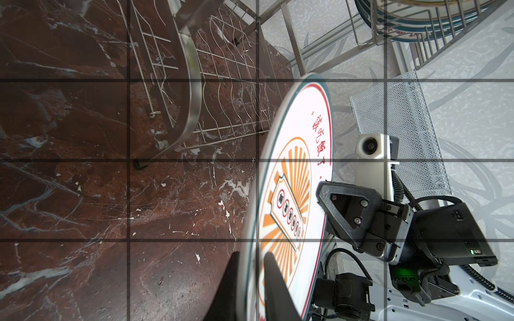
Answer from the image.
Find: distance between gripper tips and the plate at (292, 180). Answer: 5.7 cm
